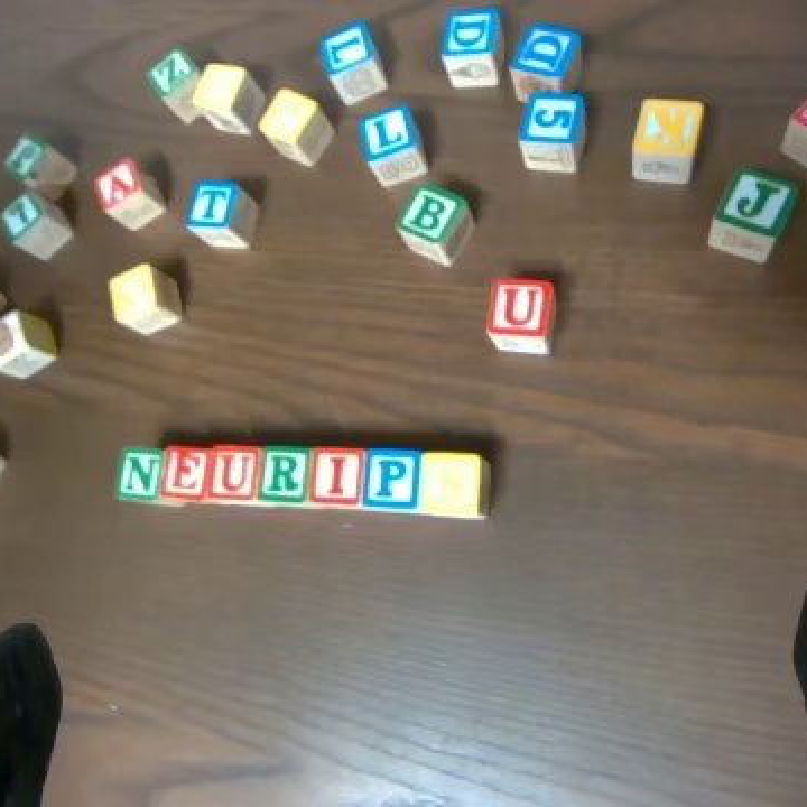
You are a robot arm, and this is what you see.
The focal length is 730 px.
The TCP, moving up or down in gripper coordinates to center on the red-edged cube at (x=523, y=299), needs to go 3.6 centimetres down.
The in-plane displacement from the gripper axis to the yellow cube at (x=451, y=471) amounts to 2.2 centimetres right and 11.2 centimetres down.
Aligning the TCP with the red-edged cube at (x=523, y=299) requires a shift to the right.
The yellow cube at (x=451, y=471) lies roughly 26.9 centimetres from the fingertips.
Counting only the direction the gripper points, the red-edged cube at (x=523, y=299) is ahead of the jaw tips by 28.8 centimetres.
